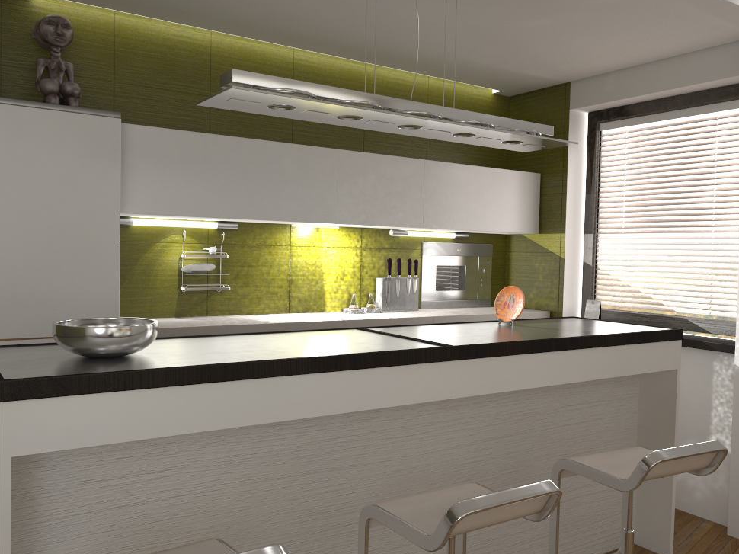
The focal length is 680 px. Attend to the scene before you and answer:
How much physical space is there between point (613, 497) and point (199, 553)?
2454mm

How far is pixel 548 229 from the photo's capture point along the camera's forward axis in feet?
15.7

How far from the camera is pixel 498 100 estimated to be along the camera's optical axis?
504 cm

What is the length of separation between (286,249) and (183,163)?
3.04 feet

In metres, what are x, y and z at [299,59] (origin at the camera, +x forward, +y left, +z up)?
(4.10, 0.43, 1.32)

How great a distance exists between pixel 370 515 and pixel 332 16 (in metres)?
2.51

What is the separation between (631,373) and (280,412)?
1781 mm

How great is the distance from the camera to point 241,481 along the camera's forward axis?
2.26 meters

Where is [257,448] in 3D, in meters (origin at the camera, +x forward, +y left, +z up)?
(2.29, 0.38, -0.58)

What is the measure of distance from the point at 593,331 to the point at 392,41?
1954 mm

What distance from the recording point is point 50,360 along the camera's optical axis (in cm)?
199

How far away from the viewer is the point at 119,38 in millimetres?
3517

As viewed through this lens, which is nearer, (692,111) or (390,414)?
(390,414)

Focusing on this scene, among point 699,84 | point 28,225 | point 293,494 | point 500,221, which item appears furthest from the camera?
point 500,221

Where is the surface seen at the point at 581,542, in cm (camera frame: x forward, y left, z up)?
(327, -103, -128)

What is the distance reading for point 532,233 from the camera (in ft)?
15.8

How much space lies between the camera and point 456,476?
280 centimetres

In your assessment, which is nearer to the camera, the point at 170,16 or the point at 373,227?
the point at 170,16

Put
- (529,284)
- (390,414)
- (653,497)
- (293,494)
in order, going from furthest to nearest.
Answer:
1. (529,284)
2. (653,497)
3. (390,414)
4. (293,494)

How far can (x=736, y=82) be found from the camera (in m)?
3.85

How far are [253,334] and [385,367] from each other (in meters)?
0.67

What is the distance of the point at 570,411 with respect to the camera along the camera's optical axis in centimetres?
318

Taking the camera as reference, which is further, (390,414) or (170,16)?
(170,16)
